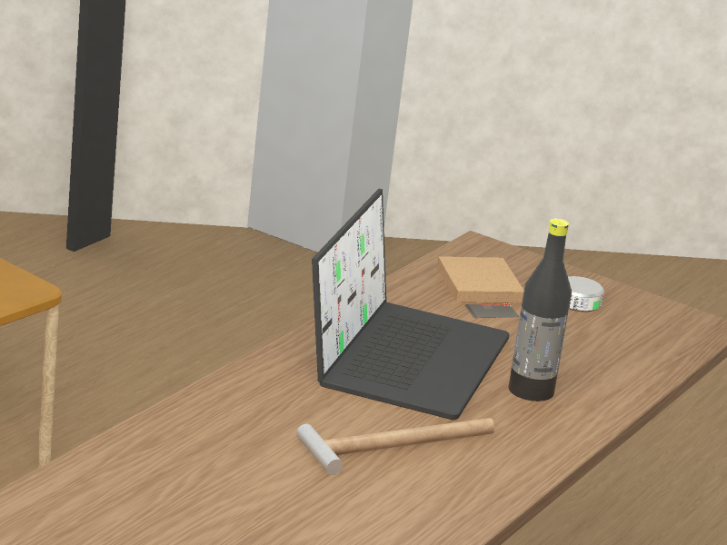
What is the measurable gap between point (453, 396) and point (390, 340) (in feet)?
0.68

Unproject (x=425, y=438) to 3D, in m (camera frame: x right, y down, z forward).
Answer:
(0.095, 0.254, 3.003)

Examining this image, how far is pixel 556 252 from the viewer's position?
3106 millimetres

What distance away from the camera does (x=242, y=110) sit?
573.5 cm

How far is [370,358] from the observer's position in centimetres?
323.6

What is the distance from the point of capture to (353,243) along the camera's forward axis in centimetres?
324.1

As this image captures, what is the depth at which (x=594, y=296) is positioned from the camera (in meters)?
3.52

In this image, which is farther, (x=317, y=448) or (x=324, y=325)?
(x=324, y=325)

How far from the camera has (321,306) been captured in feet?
10.19

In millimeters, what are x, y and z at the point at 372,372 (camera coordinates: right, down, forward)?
(14, 163, 3187)

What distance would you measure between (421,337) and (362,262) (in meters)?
0.17

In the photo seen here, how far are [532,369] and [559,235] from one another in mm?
229

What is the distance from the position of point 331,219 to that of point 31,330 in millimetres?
1025

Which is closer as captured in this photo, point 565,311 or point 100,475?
point 100,475

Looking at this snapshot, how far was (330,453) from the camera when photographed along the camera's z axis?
2902mm

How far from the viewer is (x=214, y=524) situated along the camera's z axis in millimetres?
2736
